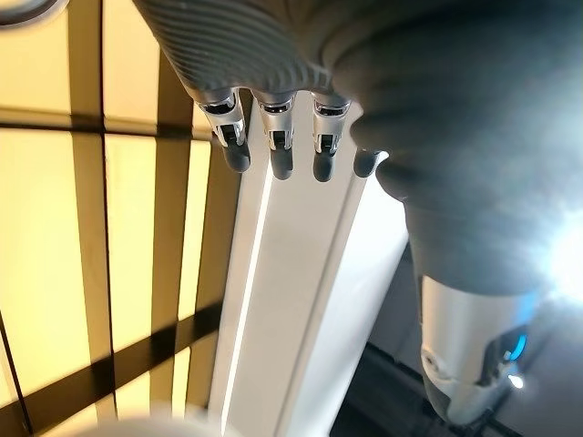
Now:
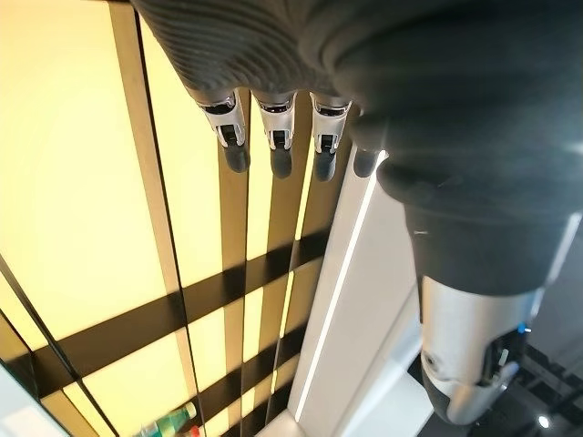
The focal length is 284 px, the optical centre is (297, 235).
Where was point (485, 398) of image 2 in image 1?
on the gripper
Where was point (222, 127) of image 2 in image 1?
on the gripper
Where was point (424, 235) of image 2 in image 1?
on the gripper
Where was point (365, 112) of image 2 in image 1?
on the gripper
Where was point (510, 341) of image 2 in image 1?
on the gripper
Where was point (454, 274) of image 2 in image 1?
on the gripper
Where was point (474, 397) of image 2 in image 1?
on the gripper
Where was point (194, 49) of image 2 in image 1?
on the gripper
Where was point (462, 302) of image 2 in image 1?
on the gripper
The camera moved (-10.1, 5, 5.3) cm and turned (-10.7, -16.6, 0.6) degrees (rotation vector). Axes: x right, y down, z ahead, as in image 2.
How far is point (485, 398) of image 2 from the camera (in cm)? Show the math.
Same point in image 1: it moves with the camera, so can't triangulate
Estimated depth ≈ 7.8 cm
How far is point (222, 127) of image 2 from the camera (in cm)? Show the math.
Same point in image 1: it moves with the camera, so can't triangulate
Estimated depth ≈ 14.2 cm
